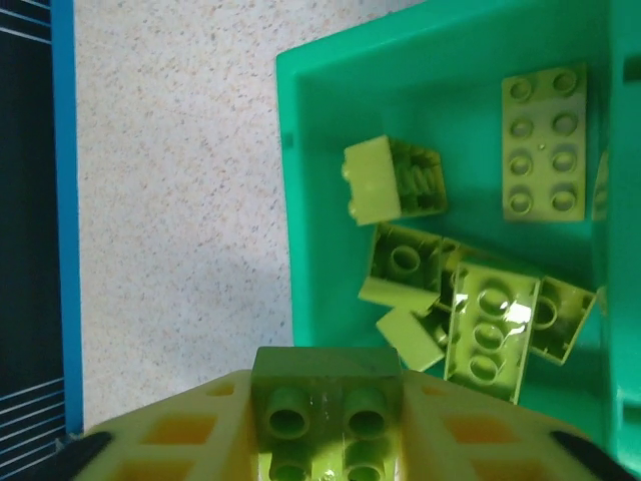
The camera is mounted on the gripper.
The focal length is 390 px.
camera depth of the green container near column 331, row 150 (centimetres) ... 17.3
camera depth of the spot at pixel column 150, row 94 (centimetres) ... 34.0
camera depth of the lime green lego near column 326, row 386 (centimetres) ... 8.3
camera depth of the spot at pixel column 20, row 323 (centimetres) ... 48.9
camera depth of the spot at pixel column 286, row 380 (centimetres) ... 8.3
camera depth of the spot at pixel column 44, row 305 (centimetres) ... 50.7
